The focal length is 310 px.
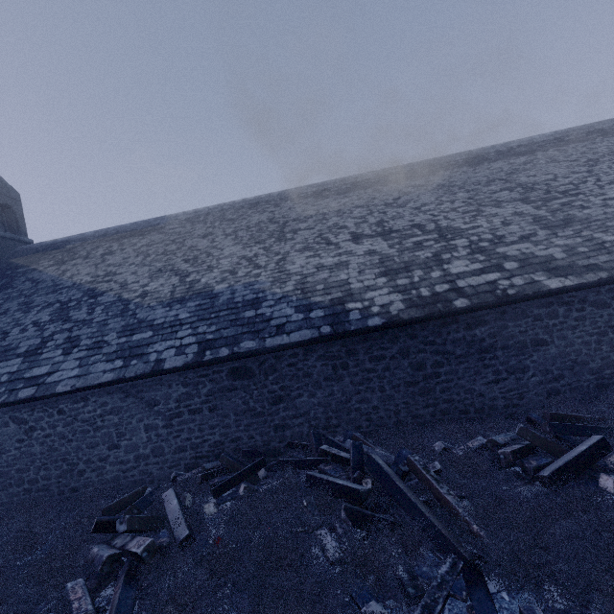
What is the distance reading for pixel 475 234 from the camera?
9.05 meters

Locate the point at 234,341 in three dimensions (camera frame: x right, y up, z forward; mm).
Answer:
(-1763, -829, 7473)

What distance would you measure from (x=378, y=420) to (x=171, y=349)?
5325 millimetres

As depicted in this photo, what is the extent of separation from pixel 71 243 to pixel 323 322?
1288 centimetres

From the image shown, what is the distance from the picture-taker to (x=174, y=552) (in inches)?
184

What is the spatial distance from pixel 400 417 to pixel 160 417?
5717 mm

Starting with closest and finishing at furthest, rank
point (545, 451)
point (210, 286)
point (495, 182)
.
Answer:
point (545, 451)
point (210, 286)
point (495, 182)

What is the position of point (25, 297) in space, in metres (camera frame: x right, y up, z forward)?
(-9.81, 0.32, 10.70)

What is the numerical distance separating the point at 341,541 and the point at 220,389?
13.5 ft

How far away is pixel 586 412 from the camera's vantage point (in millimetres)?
6328

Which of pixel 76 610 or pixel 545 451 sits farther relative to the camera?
pixel 545 451

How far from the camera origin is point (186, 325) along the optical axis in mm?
8195

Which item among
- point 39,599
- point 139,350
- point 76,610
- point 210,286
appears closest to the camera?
point 76,610

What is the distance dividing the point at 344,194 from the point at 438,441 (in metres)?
10.2

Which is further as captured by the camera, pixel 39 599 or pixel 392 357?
pixel 392 357

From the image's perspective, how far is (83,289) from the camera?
34.3 feet

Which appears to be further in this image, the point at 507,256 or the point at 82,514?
the point at 507,256

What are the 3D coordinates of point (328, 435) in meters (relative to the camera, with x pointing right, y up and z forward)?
(0.51, -3.03, 7.25)

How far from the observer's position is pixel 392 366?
7.23m

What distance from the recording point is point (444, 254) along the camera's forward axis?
8.52m

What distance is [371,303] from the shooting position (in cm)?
762

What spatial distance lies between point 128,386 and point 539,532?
809cm

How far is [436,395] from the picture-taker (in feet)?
23.6
